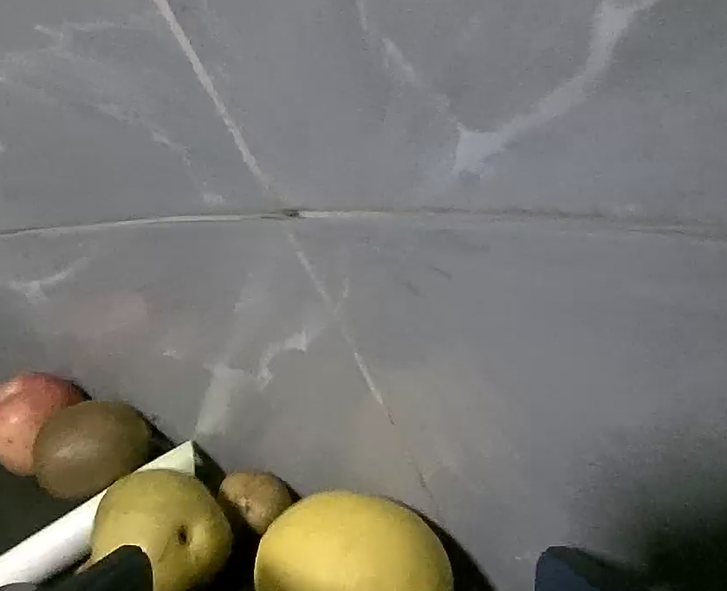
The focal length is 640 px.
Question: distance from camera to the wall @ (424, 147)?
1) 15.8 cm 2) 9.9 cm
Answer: 2

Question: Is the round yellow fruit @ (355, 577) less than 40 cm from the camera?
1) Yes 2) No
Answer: 1

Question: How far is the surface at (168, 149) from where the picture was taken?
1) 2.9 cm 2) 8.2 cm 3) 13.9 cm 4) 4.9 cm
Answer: 3

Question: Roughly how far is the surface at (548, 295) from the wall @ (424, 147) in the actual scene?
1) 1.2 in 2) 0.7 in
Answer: 1

